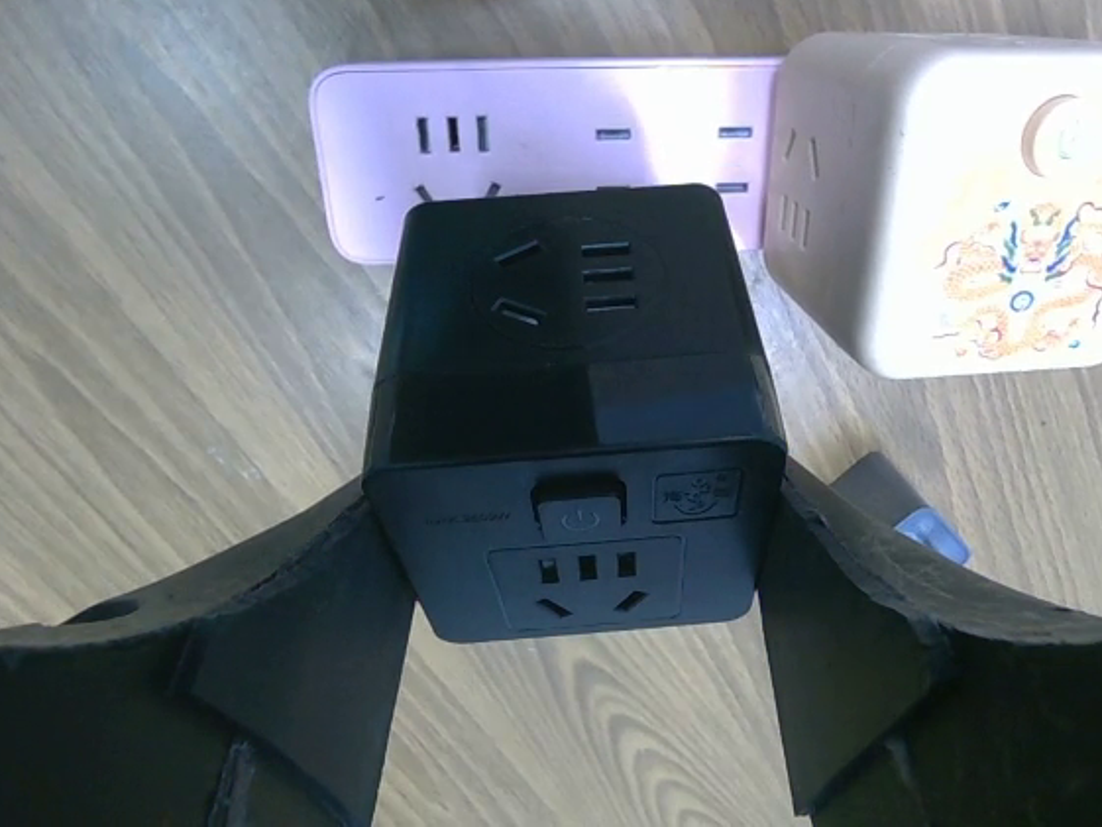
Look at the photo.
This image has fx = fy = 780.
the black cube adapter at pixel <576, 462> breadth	57 mm
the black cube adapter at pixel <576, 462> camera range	105 mm
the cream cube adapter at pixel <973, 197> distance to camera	124 mm
